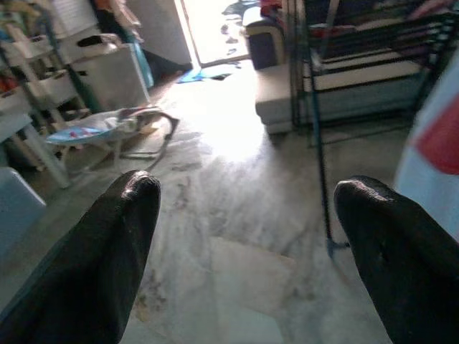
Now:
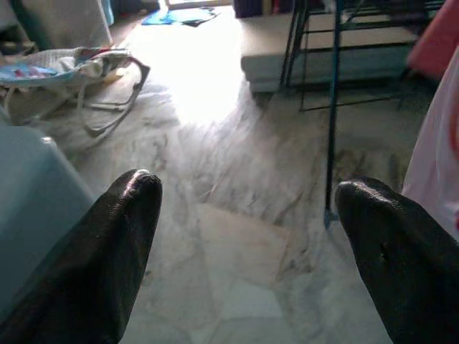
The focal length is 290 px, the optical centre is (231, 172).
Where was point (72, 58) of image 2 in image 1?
[115, 118]
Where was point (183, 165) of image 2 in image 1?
[202, 203]
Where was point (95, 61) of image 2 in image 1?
[130, 119]
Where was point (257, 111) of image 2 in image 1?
[271, 150]
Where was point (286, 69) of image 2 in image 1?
[295, 110]
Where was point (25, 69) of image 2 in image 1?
[78, 130]
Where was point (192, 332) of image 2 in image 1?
out of view
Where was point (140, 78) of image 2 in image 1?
[170, 129]
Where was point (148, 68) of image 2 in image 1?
[178, 120]
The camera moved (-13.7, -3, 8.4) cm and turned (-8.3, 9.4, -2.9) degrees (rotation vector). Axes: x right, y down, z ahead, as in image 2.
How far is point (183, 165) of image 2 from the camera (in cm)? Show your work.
Match in image 1: (202, 203)
Lens distortion: small
With the camera's turn undone = (202, 203) rotated by (8.3, -9.4, 2.9) degrees = (152, 158)
Shift in x = 152 − 183 = -31 px
Pixels from centre = 152 − 231 = -79 px
Depth = (focal length × move right − pixels from centre × move ahead) ÷ shift = (290 × (-13.7) − (-79) × 8.4) ÷ (-31) = (-3973 − (-663.6)) ÷ (-31) = -3309.4 ÷ (-31) = 106.8 cm
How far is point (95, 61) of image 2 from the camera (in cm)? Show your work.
Match in image 1: (130, 119)
Lens distortion: small
With the camera's turn undone = (130, 119) rotated by (8.3, -9.4, 2.9) degrees = (72, 61)
Shift in x = 72 − 95 = -23 px
Pixels from centre = 72 − 231 = -159 px
Depth = (focal length × move right − pixels from centre × move ahead) ÷ shift = (290 × (-13.7) − (-159) × 8.4) ÷ (-23) = (-3973 − (-1335.6)) ÷ (-23) = -2637.4 ÷ (-23) = 114.7 cm
